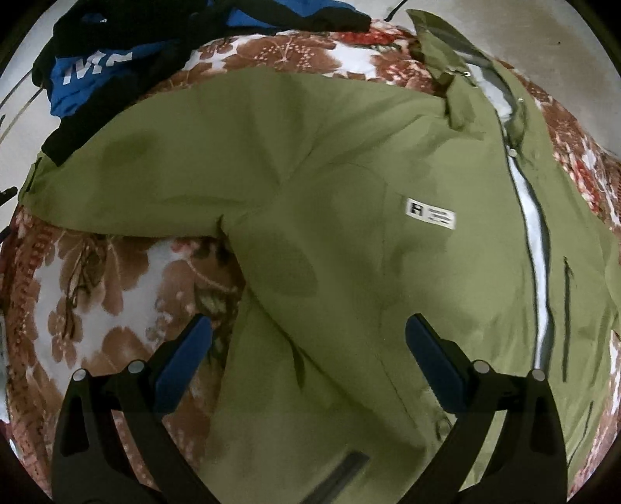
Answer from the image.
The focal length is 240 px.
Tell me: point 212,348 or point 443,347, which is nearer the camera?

point 443,347

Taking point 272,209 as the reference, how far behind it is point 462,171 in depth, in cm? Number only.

3.4

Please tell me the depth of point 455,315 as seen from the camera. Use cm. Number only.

16.4

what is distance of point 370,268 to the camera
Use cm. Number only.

17.5

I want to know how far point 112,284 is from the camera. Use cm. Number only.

16.7

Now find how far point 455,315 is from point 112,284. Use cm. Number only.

31.0

